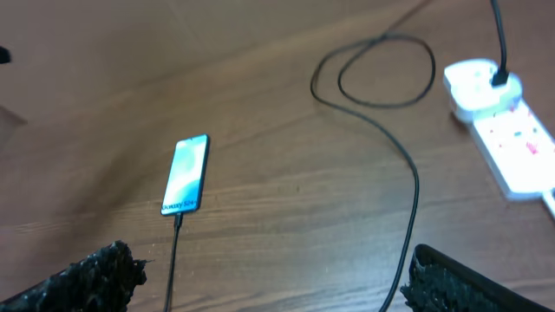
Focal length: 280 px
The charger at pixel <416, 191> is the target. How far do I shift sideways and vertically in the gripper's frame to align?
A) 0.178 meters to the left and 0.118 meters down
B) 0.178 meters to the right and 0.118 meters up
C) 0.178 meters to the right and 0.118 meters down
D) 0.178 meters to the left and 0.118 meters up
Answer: C) 0.178 meters to the right and 0.118 meters down
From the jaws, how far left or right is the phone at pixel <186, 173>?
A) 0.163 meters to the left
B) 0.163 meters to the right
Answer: A) 0.163 meters to the left
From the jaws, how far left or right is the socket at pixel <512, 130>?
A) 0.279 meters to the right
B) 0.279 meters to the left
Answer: A) 0.279 meters to the right
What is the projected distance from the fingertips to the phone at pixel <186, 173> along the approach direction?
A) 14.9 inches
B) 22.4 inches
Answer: A) 14.9 inches
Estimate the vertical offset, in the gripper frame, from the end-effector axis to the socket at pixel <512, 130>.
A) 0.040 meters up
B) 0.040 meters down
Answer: B) 0.040 meters down
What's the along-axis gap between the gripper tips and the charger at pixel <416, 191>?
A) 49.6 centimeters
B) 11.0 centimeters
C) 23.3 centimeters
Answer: C) 23.3 centimeters
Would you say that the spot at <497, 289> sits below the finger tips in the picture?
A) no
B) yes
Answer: B) yes
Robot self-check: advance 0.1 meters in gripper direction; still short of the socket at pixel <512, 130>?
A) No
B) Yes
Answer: B) Yes
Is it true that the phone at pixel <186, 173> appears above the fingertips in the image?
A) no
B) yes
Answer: B) yes
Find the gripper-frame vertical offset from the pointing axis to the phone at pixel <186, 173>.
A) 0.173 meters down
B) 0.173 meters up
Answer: A) 0.173 meters down
